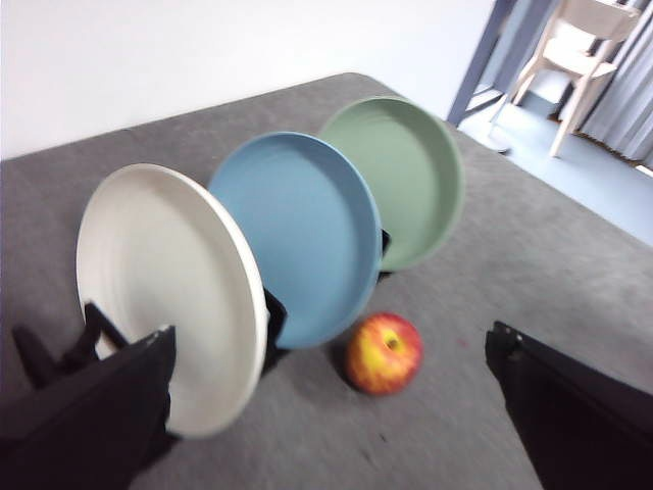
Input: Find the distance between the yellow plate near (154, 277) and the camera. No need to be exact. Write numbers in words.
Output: thirty-eight centimetres
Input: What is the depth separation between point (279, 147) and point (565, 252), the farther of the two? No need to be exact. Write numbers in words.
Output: twenty-eight centimetres
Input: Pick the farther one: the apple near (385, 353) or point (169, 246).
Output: the apple near (385, 353)
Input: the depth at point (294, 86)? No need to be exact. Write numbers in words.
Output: ninety-one centimetres
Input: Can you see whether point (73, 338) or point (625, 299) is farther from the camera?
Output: point (625, 299)
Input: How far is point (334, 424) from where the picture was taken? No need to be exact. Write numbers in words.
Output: forty-three centimetres
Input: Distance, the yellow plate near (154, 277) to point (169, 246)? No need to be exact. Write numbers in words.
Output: four centimetres
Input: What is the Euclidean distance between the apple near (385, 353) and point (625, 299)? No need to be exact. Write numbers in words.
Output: forty-five centimetres
